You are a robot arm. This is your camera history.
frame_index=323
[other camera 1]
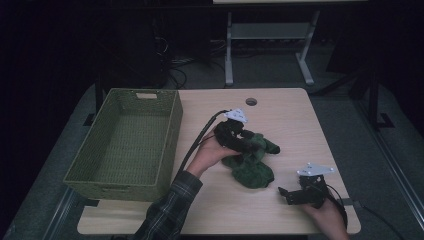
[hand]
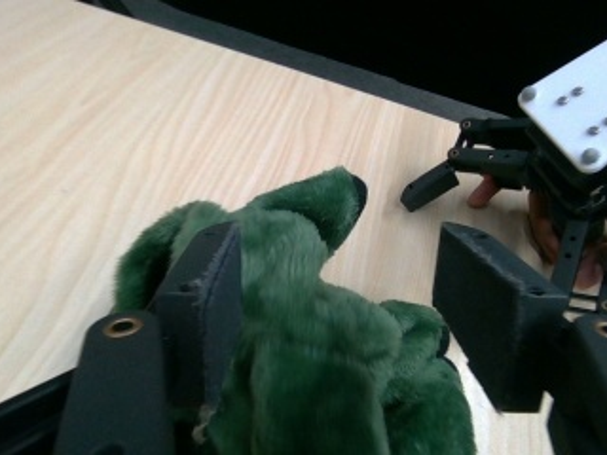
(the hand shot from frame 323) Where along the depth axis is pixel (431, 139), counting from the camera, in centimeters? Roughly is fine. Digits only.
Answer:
36
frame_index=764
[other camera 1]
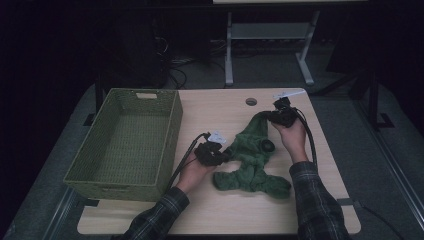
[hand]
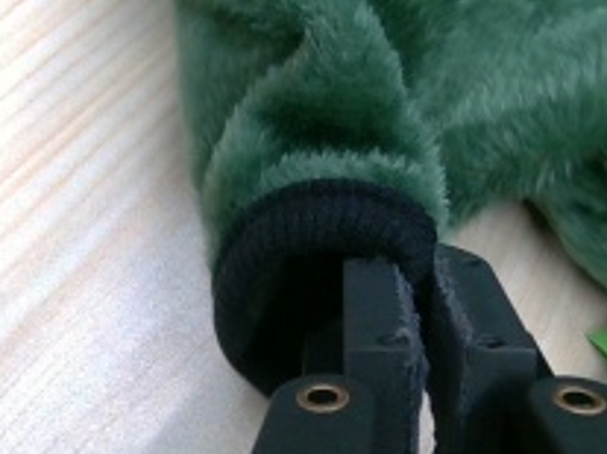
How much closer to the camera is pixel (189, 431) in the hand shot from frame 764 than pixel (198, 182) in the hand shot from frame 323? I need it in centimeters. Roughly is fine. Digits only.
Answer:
16
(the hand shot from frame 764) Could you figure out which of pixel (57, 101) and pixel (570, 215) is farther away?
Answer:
pixel (57, 101)
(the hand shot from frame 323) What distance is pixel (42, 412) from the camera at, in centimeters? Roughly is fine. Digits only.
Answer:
6
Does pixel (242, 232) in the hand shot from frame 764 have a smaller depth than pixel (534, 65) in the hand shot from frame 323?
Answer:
yes
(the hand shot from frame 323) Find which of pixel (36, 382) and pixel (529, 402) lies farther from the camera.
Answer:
pixel (36, 382)
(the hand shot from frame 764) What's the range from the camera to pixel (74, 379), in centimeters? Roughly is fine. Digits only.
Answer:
12
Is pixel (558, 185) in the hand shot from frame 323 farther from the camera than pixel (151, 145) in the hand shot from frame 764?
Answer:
yes
